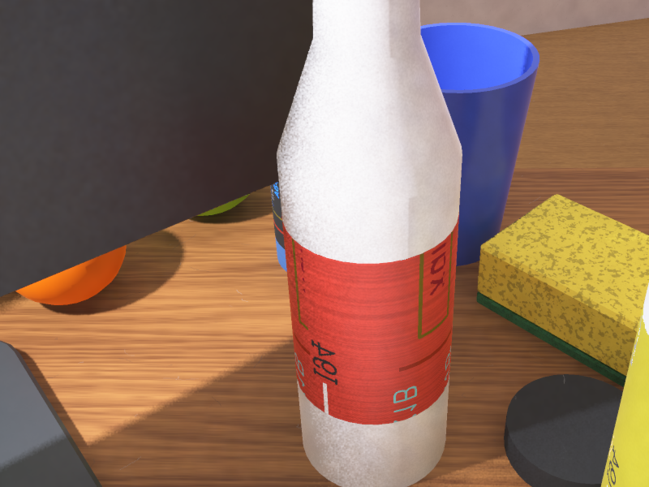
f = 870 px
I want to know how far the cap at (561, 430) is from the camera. 0.344 metres.
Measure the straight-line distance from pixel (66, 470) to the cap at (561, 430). 0.197 metres.
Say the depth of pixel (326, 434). 0.329 metres.
